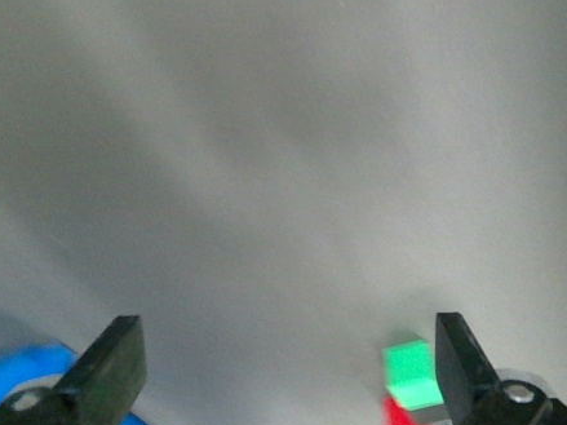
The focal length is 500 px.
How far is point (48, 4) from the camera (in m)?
0.254
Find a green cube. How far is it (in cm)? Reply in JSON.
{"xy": [412, 385], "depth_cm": 38.6}
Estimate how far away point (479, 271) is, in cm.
36.6
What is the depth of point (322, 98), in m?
0.285
